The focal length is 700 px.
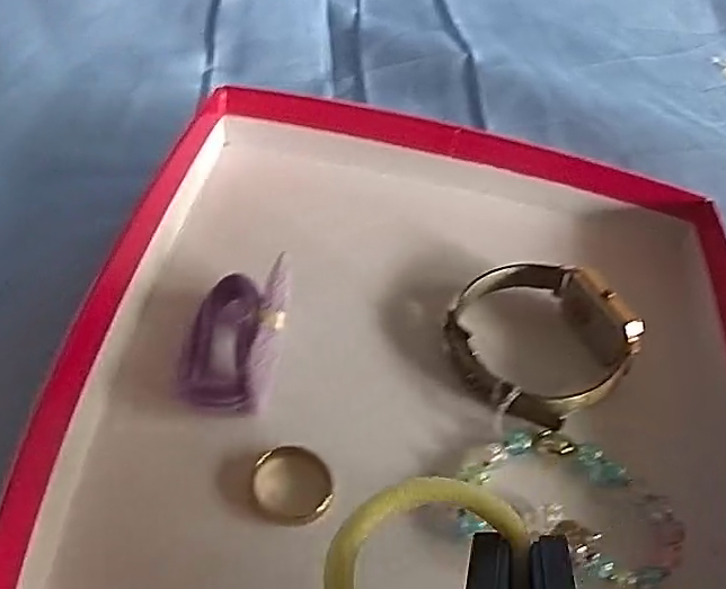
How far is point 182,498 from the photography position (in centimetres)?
17.9

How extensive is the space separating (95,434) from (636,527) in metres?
0.16

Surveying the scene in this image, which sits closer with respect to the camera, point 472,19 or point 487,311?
point 487,311

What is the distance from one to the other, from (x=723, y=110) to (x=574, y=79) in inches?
3.63

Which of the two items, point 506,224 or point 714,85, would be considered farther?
point 714,85

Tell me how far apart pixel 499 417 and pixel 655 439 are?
0.05 metres

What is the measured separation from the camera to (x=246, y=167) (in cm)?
27.3

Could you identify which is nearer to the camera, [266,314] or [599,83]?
[266,314]

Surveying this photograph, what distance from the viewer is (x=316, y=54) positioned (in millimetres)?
364

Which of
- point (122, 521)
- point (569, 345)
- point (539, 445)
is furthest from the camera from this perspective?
point (569, 345)

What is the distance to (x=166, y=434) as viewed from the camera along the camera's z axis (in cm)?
19.2

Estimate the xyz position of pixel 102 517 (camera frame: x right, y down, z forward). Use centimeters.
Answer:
(-7.3, 5.7, 17.2)

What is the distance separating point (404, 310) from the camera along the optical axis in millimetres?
235

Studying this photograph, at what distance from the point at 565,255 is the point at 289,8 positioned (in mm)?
224

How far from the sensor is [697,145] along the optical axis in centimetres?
30.9

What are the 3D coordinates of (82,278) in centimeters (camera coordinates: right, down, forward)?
(-10.3, -0.8, 24.0)

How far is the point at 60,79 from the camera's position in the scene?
1.106 ft

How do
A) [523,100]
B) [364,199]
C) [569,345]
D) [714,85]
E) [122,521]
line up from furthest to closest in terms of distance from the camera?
1. [714,85]
2. [523,100]
3. [364,199]
4. [569,345]
5. [122,521]

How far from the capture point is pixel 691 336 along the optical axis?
0.781 ft

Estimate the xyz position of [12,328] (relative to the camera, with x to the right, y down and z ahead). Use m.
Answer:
(-0.124, 0.008, 0.222)

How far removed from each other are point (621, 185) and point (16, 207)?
0.833 feet

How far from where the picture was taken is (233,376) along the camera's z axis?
0.19 metres

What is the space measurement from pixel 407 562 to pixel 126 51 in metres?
0.31
